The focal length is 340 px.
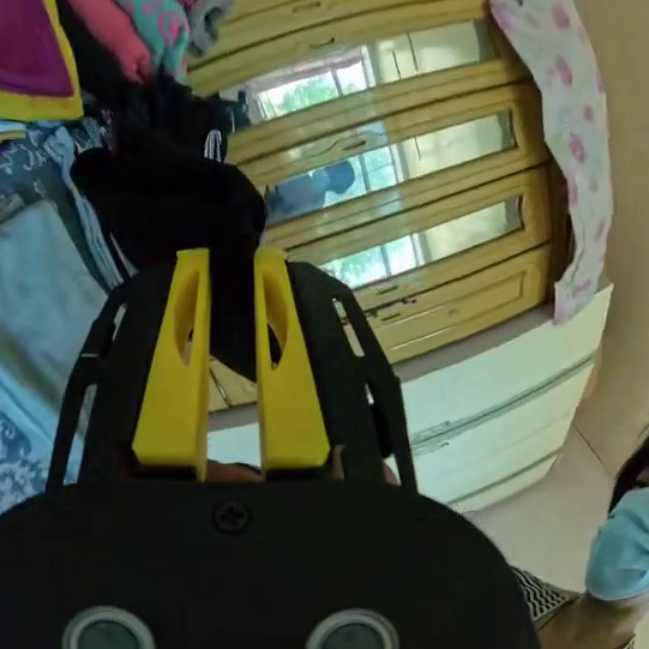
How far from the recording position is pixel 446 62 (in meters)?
1.90

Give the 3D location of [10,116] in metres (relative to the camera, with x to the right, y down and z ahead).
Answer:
(-0.561, -0.372, 0.352)

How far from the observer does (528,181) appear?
258.6 cm

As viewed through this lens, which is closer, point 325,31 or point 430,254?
point 325,31

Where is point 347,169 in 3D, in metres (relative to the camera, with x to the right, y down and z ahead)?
(0.196, -1.050, 2.207)

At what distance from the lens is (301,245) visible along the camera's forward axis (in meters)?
2.42

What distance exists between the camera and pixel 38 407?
0.55 m

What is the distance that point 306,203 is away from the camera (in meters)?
2.27

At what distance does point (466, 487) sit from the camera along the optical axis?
4463mm

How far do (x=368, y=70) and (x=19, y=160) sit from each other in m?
2.07

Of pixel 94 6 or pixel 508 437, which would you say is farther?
pixel 508 437

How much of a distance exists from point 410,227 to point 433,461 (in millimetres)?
2745

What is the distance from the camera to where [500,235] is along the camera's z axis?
9.375 feet

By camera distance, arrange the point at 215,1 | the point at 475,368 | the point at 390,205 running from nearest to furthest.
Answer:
the point at 215,1 < the point at 390,205 < the point at 475,368

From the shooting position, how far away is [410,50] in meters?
1.80

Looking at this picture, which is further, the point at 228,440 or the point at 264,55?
the point at 228,440

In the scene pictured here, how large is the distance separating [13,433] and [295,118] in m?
2.16

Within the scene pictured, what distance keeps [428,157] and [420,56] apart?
0.73 meters

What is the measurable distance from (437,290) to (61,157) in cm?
286.3

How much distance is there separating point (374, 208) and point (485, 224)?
1.09 m

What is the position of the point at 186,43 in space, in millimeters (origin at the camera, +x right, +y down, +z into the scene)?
(-416, -950, 818)

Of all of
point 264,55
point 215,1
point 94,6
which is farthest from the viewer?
point 264,55

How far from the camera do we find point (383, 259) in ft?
8.80
